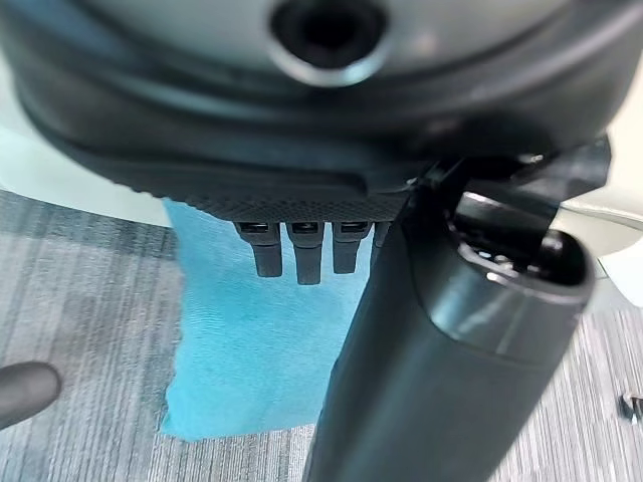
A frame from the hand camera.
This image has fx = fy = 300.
How far away does the point at (x=26, y=239) sit from the point where this was shot? A rough figure will do. 0.45 meters
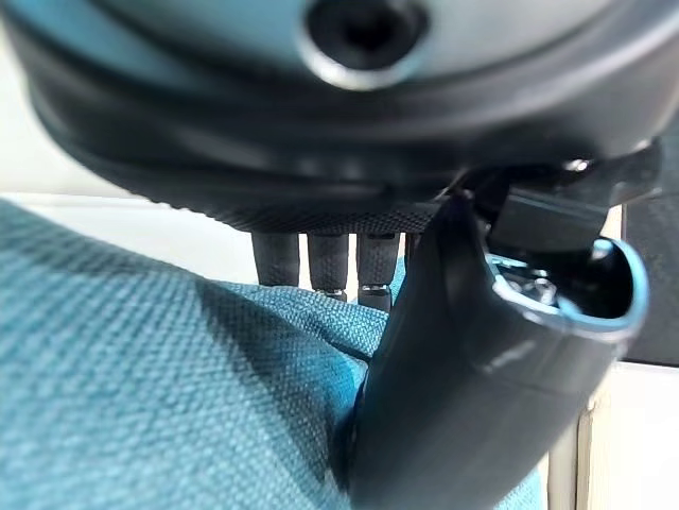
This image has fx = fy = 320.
How far away does the point at (x=626, y=168) sit from the point where this was shot? A rough figure will do. 0.06 meters
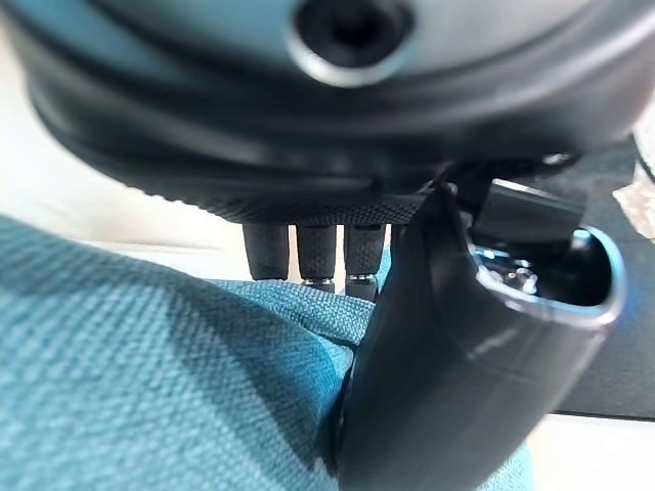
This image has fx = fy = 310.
How far away does the point at (x=562, y=215) sit from the point where this was shot? A rough figure will do. 0.06 meters
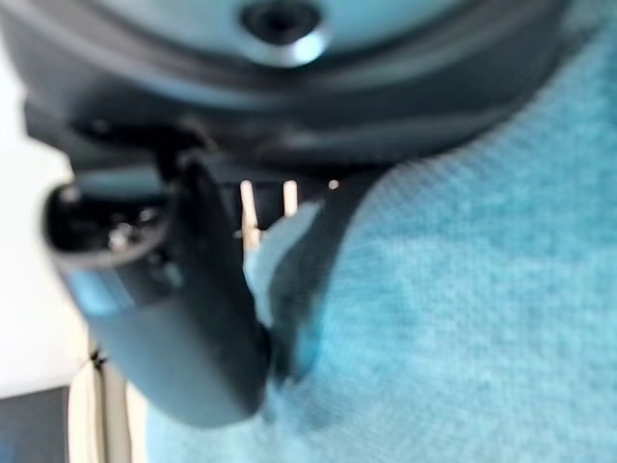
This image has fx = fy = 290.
How far away does the point at (x=431, y=149) sit from the point where this was shot? A rough figure will do. 0.07 meters
